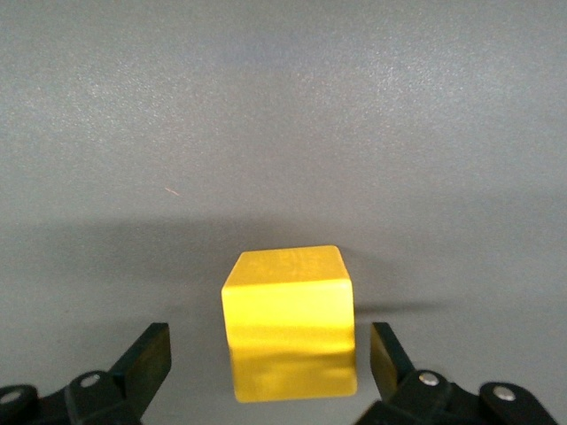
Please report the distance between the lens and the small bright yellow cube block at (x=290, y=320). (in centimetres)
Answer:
12.4
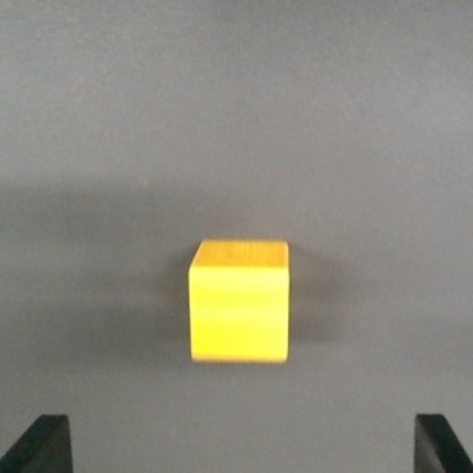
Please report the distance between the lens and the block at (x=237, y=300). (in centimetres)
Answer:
28.8
